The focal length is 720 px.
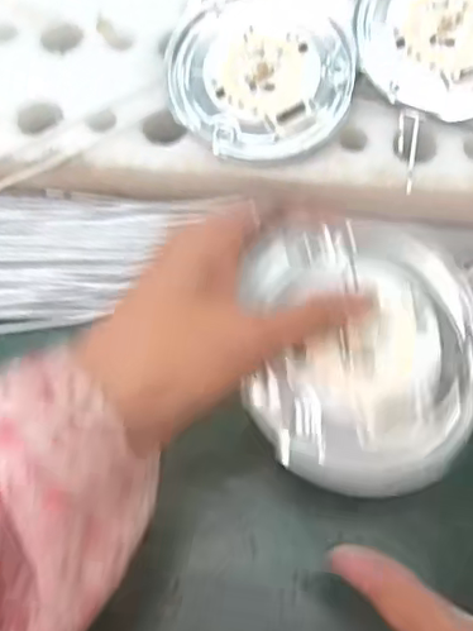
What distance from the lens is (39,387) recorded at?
0.776 feet

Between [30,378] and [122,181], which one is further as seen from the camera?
[122,181]

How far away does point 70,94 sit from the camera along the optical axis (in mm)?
403

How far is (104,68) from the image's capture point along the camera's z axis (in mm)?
410

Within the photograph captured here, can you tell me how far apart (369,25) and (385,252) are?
0.168 m

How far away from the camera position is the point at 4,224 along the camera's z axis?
1.283ft

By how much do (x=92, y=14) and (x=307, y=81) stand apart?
144 mm

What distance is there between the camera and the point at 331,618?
0.329 metres

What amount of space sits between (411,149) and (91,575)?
265 mm

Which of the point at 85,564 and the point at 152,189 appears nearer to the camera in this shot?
the point at 85,564

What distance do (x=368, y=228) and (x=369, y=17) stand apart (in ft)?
0.531

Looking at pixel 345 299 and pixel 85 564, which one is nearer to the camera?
pixel 85 564

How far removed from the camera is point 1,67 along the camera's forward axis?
41.3 cm

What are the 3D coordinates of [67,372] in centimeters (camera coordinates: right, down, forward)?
(-5.5, 1.8, 24.0)

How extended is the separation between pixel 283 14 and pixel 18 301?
0.710 ft

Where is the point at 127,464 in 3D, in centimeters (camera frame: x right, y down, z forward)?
(-3.5, 4.8, 24.3)

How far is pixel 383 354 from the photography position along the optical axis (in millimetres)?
282

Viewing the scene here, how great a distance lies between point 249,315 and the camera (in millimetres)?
257

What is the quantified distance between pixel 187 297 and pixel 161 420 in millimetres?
42

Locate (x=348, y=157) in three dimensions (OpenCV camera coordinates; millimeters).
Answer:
(61, -86, 382)

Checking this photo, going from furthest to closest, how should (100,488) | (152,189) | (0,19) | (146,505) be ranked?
(0,19), (152,189), (146,505), (100,488)

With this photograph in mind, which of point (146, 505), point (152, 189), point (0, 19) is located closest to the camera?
point (146, 505)

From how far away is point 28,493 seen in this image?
8.43 inches
